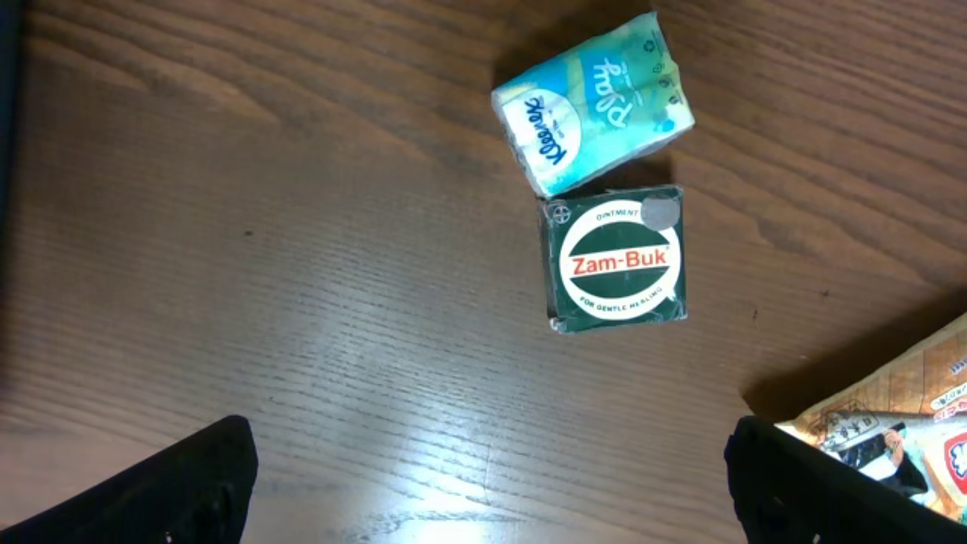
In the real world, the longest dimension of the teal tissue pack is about 0.076m.
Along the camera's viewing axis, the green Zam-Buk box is 0.223m out.
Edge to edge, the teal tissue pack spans 0.050m.
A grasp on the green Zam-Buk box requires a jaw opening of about 0.062m.
